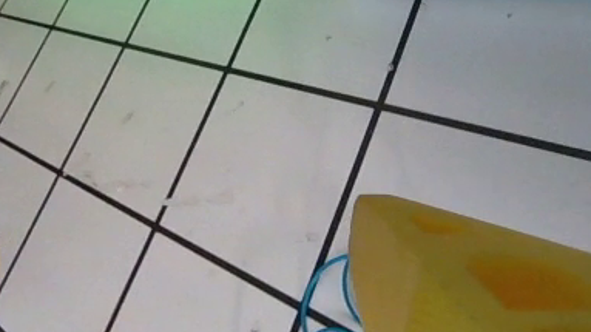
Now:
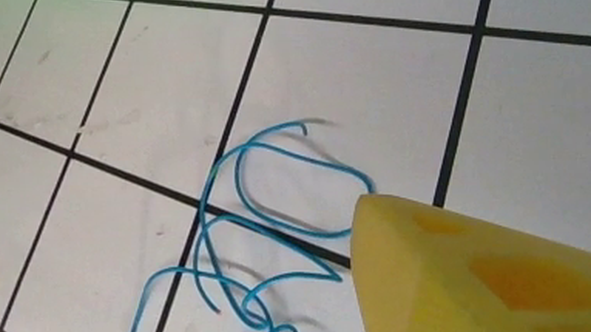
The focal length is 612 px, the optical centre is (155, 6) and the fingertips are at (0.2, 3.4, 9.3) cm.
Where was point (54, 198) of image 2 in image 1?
[136, 272]
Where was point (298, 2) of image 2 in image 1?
[415, 101]
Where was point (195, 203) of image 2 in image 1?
[295, 304]
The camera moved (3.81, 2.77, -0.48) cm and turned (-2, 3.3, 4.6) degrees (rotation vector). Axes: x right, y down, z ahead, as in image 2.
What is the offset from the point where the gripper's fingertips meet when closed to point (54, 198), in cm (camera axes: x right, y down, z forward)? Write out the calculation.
In image 1: (136, 272)
Lens distortion: small
With the camera's turn undone = (136, 272) rotated by (2, -3.3, -4.6) degrees = (122, 250)
Shift in x = 122 - 54 = 68 px
Pixels from centre = 122 - 155 = -33 px
Depth = (focal length × move right - pixels from centre × move ahead) / shift = (612 × 3.81 - (-33) × (-0.48)) / 68 = (2331.72 - 15.84) / 68 = 2315.88 / 68 = 34.1 cm
Right of the camera = (x - centre x) × depth / focal length = (54 - 155) × 34.1 / 612 = -5.6 cm
Down from the camera = (y - centre y) × depth / focal length = (198 - 6) × 34.1 / 612 = 10.7 cm
From the fingertips = (right, down, depth) - fingertips = (-5.6, 10.7, 34.1) - (0.2, 3.4, 9.3) = (-5.8, 7.3, 24.8) cm
Would the fingertips close on that exact spot? no
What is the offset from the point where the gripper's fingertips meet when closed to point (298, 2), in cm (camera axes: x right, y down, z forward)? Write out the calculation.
In image 1: (415, 101)
Lens distortion: small
With the camera's turn undone = (415, 101) rotated by (2, -3.3, -4.6) degrees = (379, 58)
Shift in x = 379 - 298 = 81 px
Pixels from centre = 379 - 155 = 224 px
Depth = (focal length × move right - pixels from centre × move ahead) / shift = (612 × 3.81 - 224 × (-0.48)) / 81 = (2331.72 - (-107.52)) / 81 = 2439.24 / 81 = 30.1 cm
Right of the camera = (x - centre x) × depth / focal length = (298 - 155) × 30.1 / 612 = 7.0 cm
Down from the camera = (y - centre y) × depth / focal length = (2 - 6) × 30.1 / 612 = -0.2 cm
From the fingertips = (right, down, depth) - fingertips = (7.0, -0.2, 30.1) - (0.2, 3.4, 9.3) = (6.8, -3.6, 20.8) cm
Would the fingertips close on that exact spot? no
